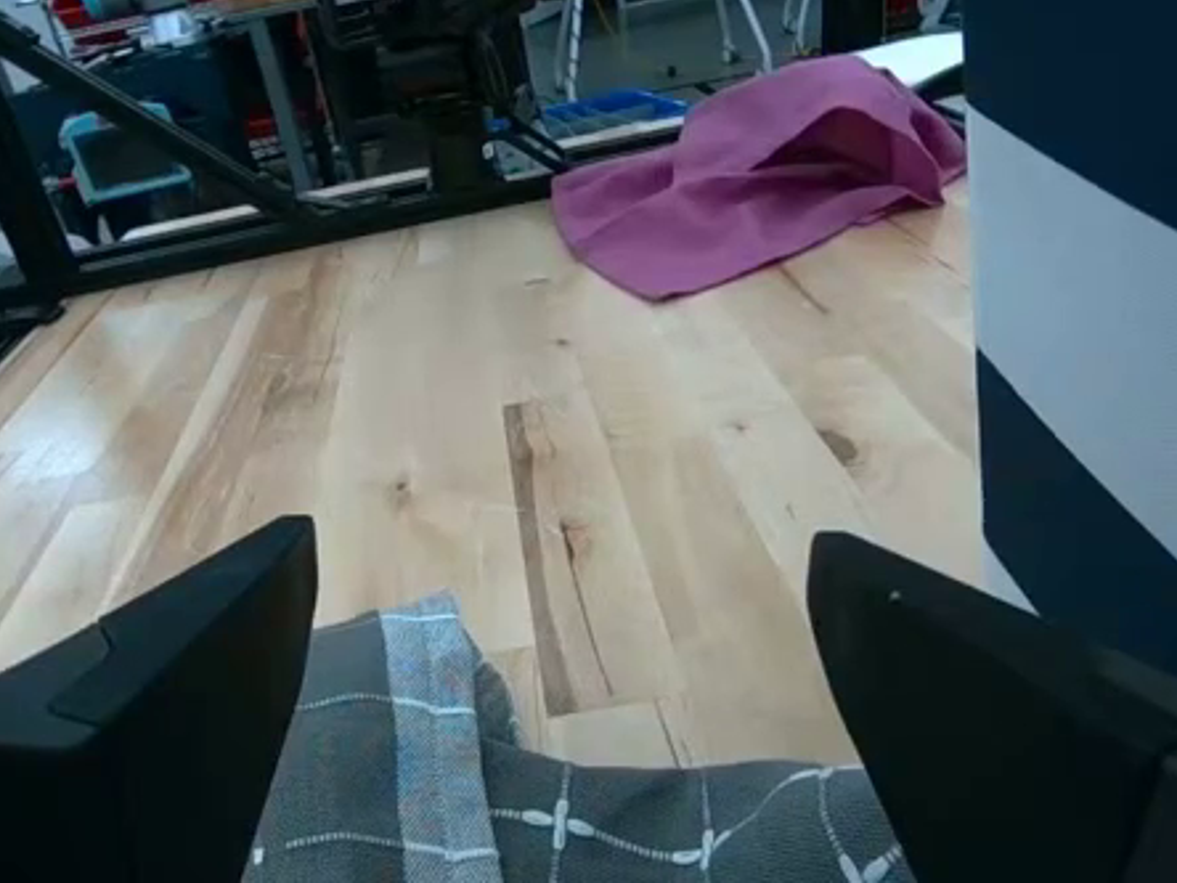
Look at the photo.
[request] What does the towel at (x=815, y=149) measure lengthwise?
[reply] 23.1 cm
